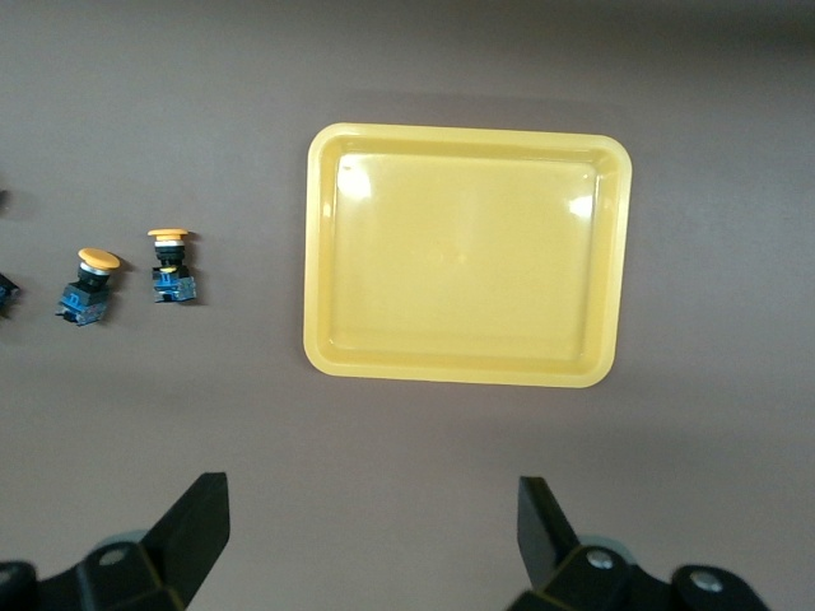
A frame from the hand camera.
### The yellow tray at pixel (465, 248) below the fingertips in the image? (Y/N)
N

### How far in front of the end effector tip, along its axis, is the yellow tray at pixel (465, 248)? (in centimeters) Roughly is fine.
39

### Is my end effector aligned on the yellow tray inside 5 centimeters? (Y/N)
N

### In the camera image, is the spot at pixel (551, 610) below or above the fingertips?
below

